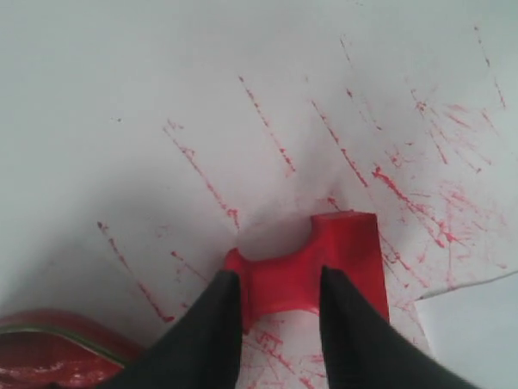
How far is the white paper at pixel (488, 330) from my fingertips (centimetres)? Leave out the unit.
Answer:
12
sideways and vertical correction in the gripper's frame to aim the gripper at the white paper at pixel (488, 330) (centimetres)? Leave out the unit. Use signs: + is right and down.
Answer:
[9, 5]
